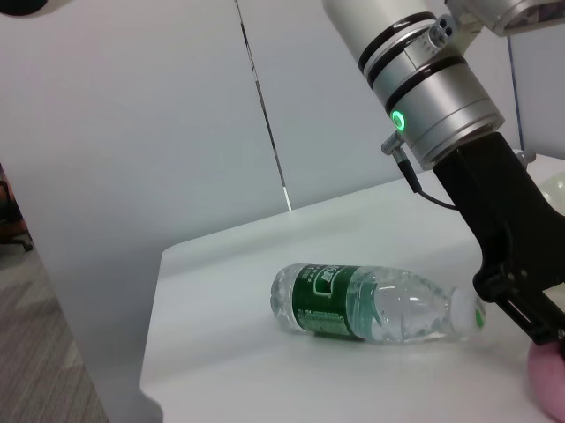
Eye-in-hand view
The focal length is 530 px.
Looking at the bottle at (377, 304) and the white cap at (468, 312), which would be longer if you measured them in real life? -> The bottle.
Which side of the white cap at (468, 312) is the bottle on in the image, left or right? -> Left.
